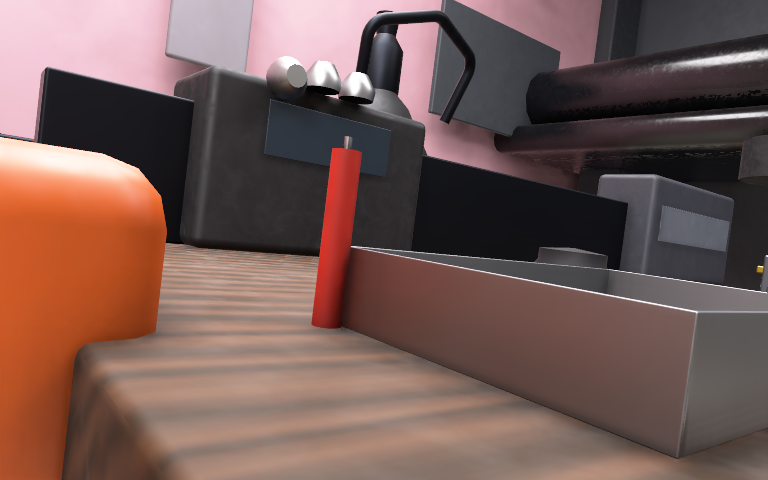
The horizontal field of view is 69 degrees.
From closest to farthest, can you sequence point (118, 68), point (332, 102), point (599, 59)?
point (332, 102) → point (118, 68) → point (599, 59)

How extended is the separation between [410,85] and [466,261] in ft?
10.96

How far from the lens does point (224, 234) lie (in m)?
0.98

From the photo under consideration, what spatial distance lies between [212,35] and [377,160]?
1945 mm

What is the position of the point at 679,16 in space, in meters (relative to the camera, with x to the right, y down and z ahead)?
(2.510, -1.898, 4.739)

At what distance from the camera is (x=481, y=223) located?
4.859 ft

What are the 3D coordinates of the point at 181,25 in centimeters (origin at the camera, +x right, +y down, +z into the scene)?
(-95.3, -100.9, 262.6)

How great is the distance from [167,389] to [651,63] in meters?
3.81

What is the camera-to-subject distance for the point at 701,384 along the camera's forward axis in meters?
0.23

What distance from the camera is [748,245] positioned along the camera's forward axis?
419.1 centimetres

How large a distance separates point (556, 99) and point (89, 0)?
2.91 metres

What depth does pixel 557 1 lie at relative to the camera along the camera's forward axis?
4517 millimetres

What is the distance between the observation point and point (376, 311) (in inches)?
15.15

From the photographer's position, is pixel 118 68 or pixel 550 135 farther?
pixel 550 135

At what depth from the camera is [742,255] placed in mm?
4218

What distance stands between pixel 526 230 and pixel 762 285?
63.5 cm

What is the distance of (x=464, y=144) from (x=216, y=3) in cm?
197.6

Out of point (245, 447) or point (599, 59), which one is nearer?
point (245, 447)

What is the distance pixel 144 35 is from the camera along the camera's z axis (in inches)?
105.15

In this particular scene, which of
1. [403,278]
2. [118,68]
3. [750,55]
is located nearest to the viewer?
[403,278]

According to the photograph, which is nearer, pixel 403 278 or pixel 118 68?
pixel 403 278

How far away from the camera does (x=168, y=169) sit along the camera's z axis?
0.98 m

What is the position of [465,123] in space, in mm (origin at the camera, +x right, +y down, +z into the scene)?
(557, -797, 3815)
